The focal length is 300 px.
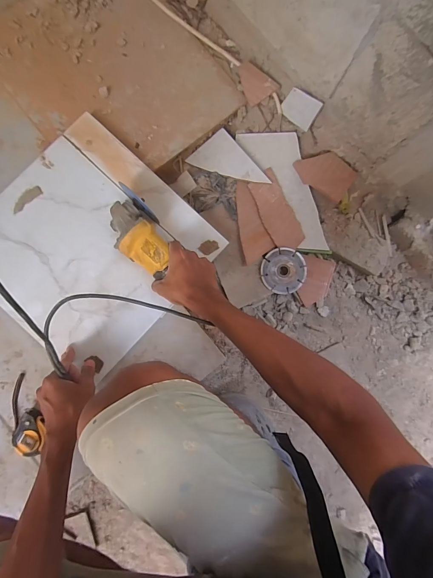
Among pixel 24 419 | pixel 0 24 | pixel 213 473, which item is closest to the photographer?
pixel 213 473

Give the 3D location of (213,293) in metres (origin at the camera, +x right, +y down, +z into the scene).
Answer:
(-0.004, 0.007, 0.466)

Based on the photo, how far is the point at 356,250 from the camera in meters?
0.631

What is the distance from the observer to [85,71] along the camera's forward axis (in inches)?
25.59

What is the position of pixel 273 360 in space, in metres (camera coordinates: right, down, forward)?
(0.074, 0.093, 0.388)

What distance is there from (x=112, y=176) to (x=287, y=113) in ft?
1.354

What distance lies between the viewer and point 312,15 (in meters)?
0.508

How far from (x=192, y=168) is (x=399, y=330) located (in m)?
0.600

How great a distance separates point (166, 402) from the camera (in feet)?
0.910

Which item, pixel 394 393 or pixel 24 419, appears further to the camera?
pixel 394 393

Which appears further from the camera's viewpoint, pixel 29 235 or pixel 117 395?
pixel 29 235

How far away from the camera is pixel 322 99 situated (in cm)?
60.4

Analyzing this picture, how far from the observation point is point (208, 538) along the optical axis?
0.915 ft

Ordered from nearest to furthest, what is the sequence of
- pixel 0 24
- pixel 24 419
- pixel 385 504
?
pixel 385 504 < pixel 24 419 < pixel 0 24

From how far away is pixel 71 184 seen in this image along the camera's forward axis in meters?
0.604

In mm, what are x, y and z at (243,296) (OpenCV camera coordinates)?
(58, 15, 640)

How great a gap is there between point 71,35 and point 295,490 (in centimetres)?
95.8

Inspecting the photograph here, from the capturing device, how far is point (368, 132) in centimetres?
57.7

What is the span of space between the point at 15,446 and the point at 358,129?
89.4 cm

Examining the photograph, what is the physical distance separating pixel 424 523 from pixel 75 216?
662 mm

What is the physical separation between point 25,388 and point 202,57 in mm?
807

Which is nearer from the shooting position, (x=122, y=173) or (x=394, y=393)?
(x=122, y=173)

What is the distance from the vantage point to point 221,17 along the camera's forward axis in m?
0.668
